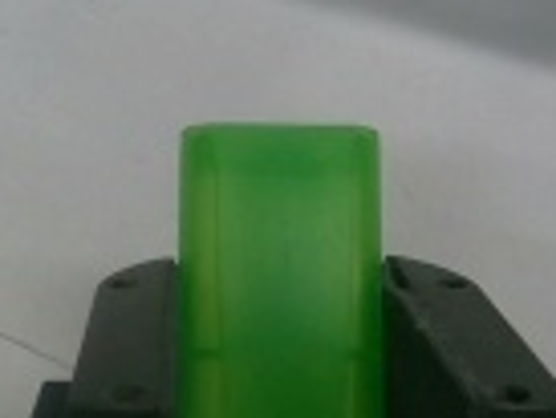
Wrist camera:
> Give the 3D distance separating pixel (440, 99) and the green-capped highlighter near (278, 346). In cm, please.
8.9 centimeters.
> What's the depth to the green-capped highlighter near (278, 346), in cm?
9.0 centimeters.
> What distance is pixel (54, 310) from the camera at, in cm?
15.1 centimeters.
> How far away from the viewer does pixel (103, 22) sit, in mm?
175 millimeters.
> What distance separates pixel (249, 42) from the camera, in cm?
17.2 centimeters.
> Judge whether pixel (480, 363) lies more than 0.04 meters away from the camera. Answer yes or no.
Yes.
